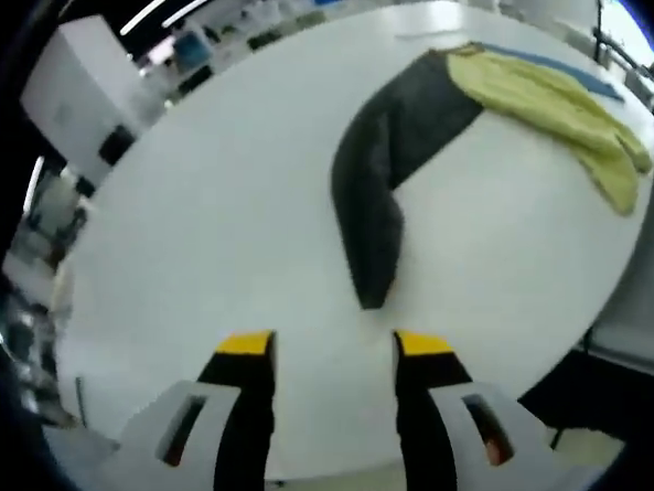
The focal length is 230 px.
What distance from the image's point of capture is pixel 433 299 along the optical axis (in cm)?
14.9

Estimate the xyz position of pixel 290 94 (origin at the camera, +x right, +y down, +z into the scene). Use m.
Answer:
(-0.066, -0.265, 0.349)

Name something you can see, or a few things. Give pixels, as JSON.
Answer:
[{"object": "dark sleeve", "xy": [378, 185]}]

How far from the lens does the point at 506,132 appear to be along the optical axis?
182mm

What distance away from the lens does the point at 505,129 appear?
18.4cm

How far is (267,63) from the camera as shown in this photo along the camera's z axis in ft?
1.70

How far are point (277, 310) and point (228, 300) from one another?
0.178ft

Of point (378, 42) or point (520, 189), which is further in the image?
point (378, 42)

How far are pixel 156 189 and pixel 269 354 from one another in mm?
454

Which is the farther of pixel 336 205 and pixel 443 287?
pixel 336 205

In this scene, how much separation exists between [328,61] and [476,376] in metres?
0.56

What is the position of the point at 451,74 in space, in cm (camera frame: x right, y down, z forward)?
(19.0, -26.0, 25.0)

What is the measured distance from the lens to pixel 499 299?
13.1cm

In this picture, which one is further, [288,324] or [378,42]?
[378,42]

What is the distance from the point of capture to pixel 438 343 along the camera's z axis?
8.7 cm

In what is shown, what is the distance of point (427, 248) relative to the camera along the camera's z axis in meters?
0.17

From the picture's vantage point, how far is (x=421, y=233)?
0.565ft

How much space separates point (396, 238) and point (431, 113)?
18.3cm
